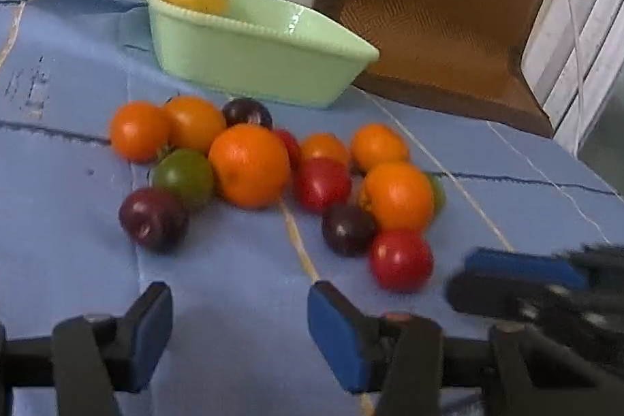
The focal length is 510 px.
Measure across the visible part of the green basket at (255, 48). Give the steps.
True span: about 15.2 cm
Edge pixels: (150, 21), (361, 71)
Apparent span = sqrt((361 - 150)^2 + (71 - 21)^2) = 217 px
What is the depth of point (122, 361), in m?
0.093
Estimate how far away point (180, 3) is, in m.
0.390
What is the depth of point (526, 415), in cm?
6.0
